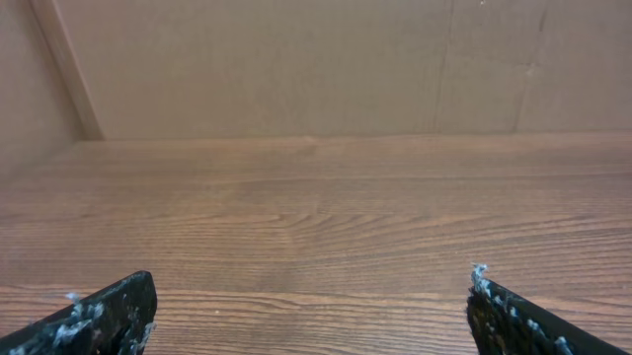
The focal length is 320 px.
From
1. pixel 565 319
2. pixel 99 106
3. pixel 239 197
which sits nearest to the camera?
pixel 565 319

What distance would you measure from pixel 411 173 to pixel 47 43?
684 millimetres

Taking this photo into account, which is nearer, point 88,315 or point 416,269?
point 88,315

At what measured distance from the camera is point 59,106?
63.1 cm

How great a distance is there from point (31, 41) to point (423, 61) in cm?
69.5

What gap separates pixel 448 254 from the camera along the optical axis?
33.4cm

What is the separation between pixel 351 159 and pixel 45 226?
0.439 m

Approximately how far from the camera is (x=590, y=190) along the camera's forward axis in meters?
0.416

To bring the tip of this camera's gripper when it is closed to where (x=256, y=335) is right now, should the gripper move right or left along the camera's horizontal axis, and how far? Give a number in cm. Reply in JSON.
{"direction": "left", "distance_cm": 5.0}

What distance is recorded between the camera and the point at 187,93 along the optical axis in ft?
1.993

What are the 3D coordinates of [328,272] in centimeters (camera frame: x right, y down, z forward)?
(1.0, 9.5, 32.2)

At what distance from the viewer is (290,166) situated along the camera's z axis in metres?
0.525

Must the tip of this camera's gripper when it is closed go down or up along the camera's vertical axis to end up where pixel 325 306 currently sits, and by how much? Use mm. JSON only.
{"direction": "down", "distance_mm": 81}

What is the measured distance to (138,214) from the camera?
0.429m

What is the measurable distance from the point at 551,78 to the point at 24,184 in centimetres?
90.3

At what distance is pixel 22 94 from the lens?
559 millimetres

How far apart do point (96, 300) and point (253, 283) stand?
9.98 inches

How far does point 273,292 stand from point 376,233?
0.136 m

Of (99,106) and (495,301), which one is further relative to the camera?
(99,106)

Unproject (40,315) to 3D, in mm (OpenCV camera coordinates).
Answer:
(-257, 127, 294)

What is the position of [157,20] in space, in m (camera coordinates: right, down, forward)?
(-0.275, -0.271, 0.544)

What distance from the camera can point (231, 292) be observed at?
1.004ft

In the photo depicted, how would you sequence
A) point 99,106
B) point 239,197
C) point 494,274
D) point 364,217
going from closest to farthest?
1. point 494,274
2. point 364,217
3. point 239,197
4. point 99,106

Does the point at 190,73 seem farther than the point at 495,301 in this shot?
Yes

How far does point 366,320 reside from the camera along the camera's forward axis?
0.273 metres

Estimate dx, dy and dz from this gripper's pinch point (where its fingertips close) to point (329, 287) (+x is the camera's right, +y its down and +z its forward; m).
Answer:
(0.012, 0.071, 0.211)

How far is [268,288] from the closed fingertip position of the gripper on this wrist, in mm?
230
